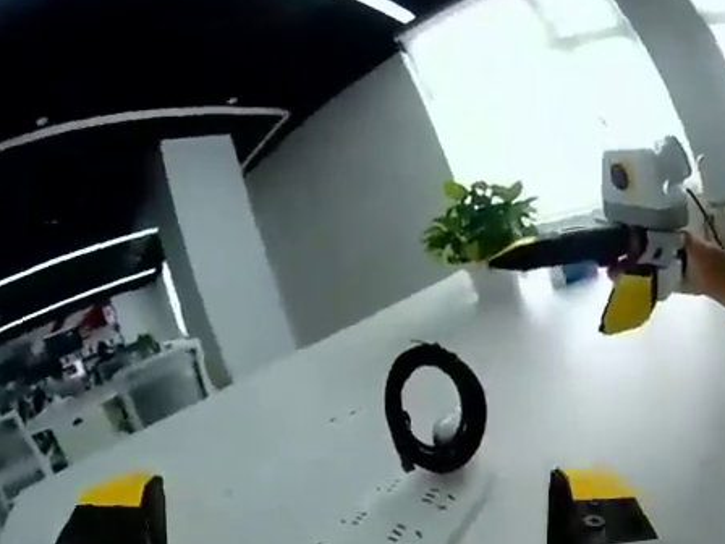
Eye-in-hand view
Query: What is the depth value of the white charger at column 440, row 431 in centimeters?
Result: 25
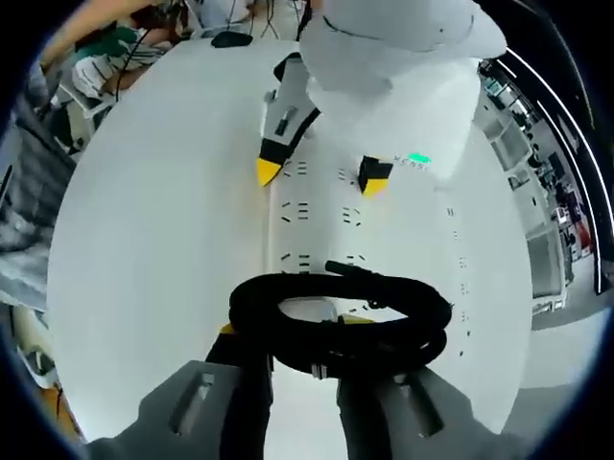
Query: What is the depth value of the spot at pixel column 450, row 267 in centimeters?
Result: 24
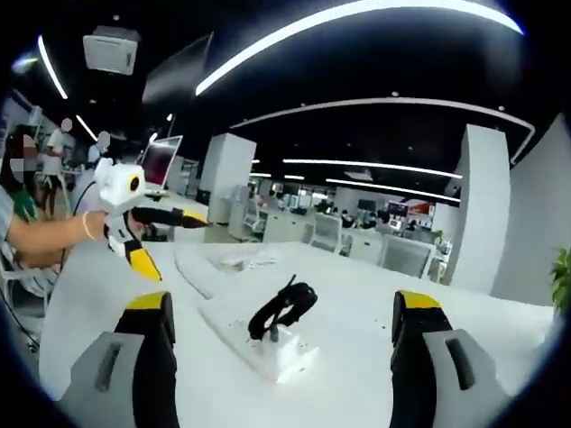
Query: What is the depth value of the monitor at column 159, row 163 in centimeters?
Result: 70
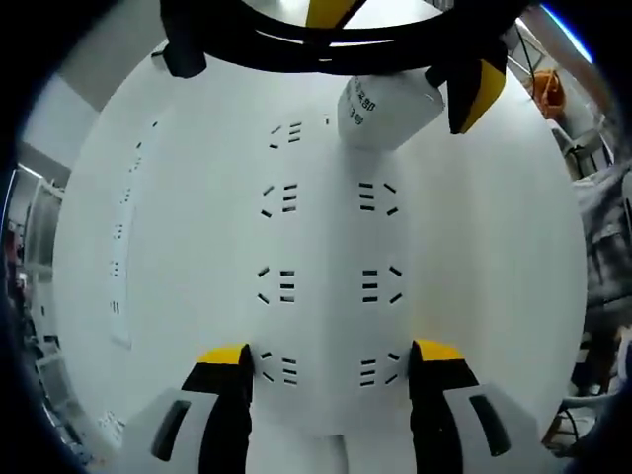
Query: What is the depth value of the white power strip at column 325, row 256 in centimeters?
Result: 10
